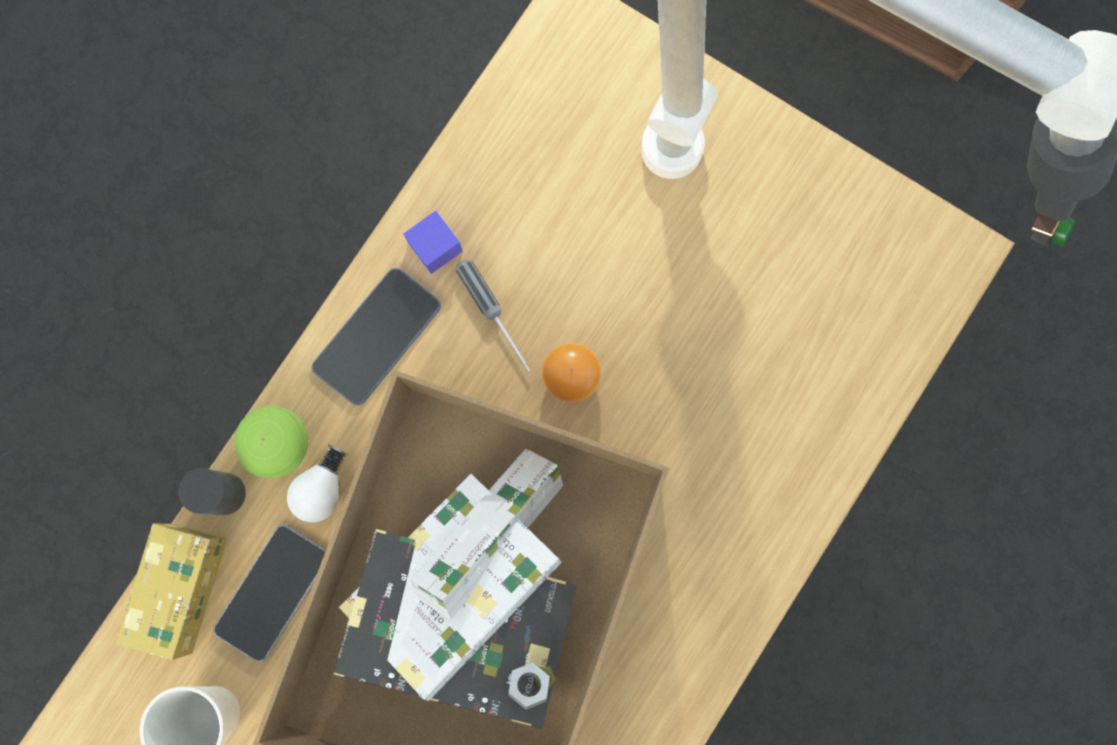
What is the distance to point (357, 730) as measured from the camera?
1.322 metres

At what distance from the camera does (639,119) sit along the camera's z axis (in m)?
1.416

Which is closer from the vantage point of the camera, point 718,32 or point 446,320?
point 446,320

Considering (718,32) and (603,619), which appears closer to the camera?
(603,619)

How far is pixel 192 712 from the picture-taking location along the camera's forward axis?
52.16 inches

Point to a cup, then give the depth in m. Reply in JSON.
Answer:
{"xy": [190, 717], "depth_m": 1.324}

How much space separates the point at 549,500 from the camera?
131.3cm

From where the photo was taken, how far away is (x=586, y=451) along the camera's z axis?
4.435 ft

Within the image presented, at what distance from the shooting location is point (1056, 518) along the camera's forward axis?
197.9 centimetres

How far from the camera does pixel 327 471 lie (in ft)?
4.339

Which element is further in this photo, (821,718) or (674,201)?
(821,718)

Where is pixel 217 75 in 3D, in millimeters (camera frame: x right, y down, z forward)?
(-586, -511, 2092)

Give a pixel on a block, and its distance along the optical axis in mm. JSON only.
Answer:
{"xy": [433, 242], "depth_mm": 1352}

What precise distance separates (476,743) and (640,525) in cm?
29.6

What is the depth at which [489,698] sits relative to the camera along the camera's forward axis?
1.255m

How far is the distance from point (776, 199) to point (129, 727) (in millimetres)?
930

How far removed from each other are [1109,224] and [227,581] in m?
1.545

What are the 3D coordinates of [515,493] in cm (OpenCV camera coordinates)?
(-4.5, 12.7, 128.1)

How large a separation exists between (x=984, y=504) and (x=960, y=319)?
0.704m
